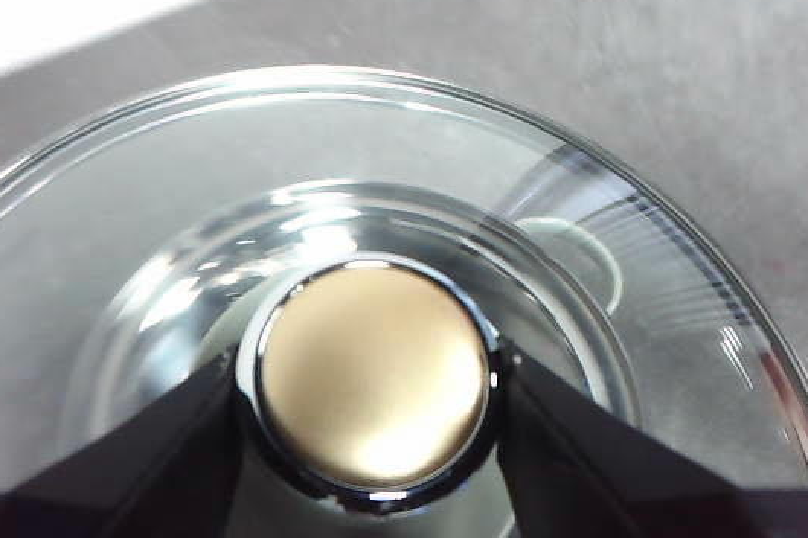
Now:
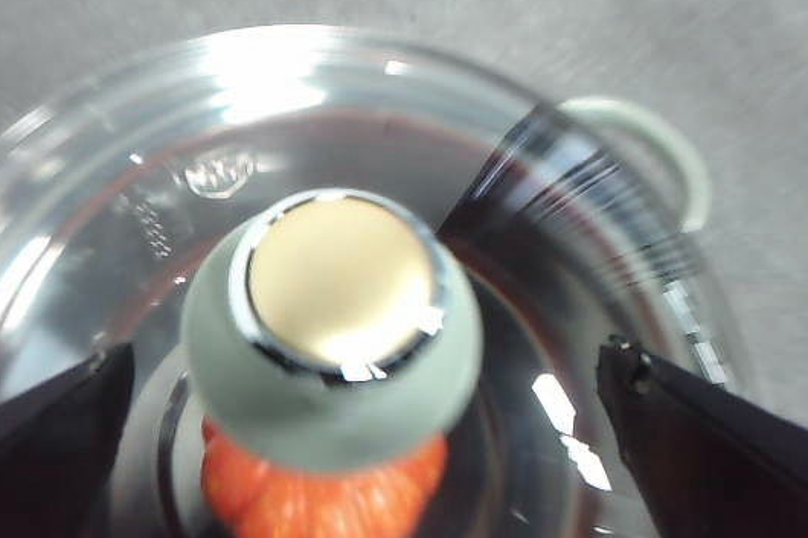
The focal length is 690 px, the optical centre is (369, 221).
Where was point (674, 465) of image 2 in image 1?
on the gripper
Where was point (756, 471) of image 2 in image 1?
on the gripper
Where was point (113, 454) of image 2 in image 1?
on the gripper
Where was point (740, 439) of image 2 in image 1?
on the gripper
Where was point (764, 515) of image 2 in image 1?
on the gripper
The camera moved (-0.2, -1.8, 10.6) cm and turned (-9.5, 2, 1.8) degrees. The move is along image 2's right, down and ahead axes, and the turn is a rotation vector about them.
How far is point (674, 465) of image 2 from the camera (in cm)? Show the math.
Same point in image 1: it moves with the camera, so can't triangulate
Depth by eye ~ 10.8 cm
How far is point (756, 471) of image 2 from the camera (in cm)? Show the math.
Same point in image 1: it moves with the camera, so can't triangulate
Depth by eye ~ 8.9 cm
